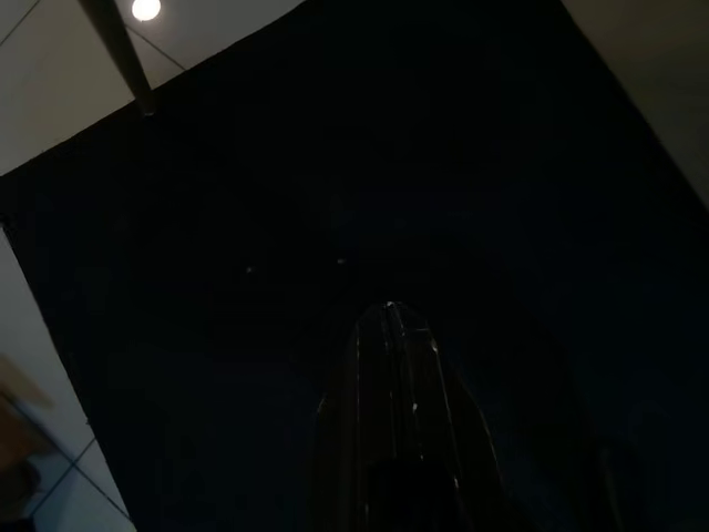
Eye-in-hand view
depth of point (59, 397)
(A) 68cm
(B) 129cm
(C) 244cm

(A) 68cm

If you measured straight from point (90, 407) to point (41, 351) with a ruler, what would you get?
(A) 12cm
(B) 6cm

(A) 12cm

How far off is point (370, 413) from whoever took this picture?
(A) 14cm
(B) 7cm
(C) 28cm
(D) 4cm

(B) 7cm

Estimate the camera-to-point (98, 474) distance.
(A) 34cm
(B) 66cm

(B) 66cm

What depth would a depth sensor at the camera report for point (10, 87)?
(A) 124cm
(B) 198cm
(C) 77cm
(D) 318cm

(C) 77cm

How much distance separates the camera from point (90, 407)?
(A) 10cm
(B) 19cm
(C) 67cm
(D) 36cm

(C) 67cm

